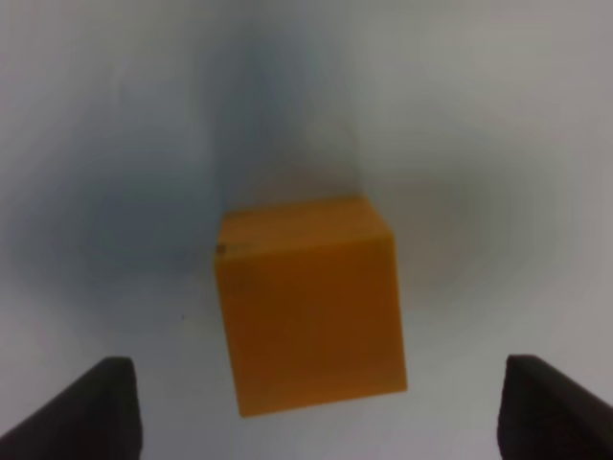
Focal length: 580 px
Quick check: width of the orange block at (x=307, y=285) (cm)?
Around 4.1 cm.
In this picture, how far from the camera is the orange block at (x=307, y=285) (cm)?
Around 13.4 cm.
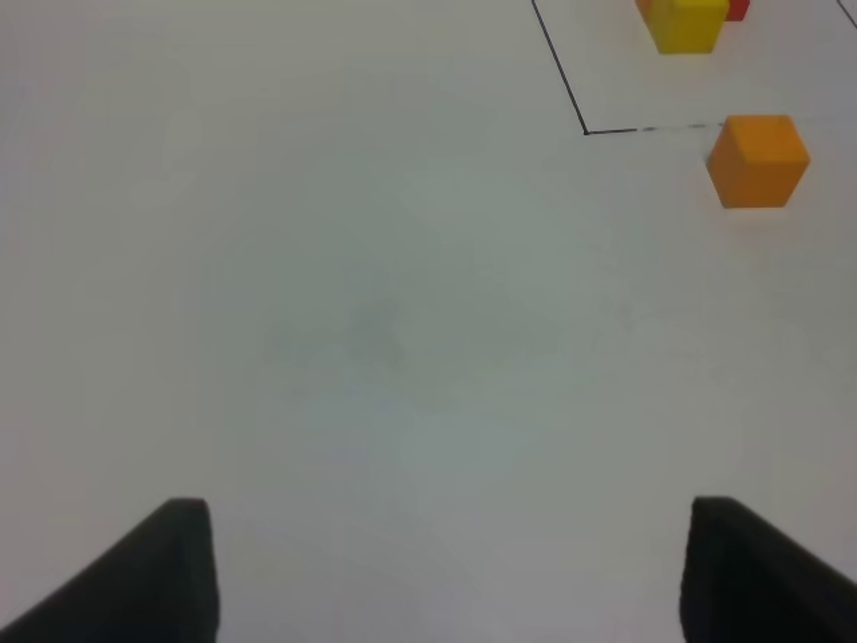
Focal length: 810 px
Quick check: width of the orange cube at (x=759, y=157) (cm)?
Around 6.0 cm.
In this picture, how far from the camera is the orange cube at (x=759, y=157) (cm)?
Around 47.8 cm.
